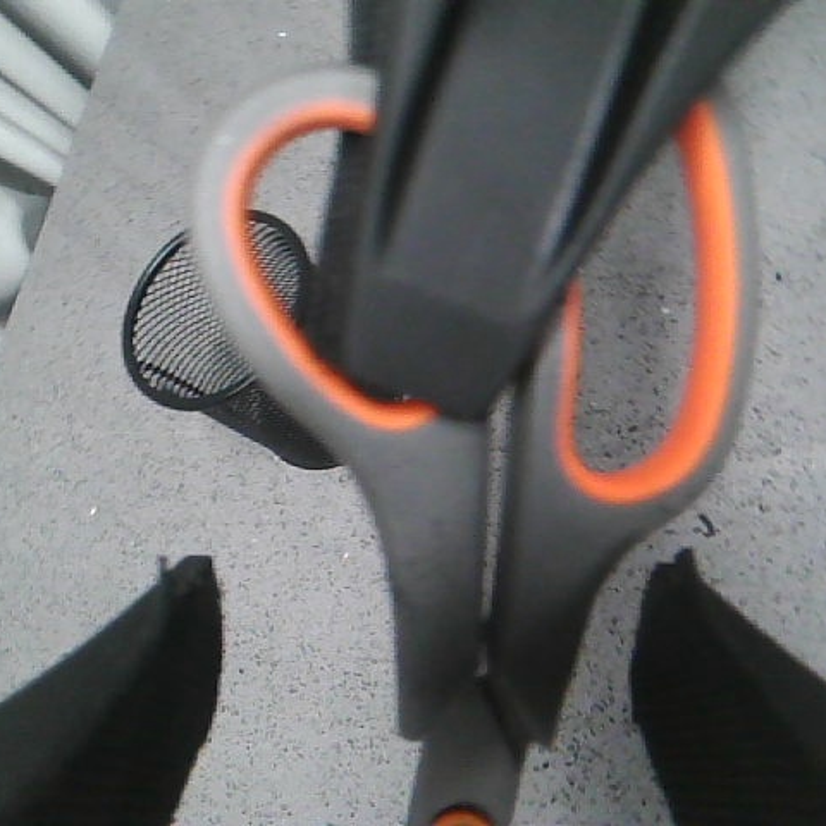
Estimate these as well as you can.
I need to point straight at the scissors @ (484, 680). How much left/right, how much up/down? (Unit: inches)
0.3 inches to the right and 0.5 inches down

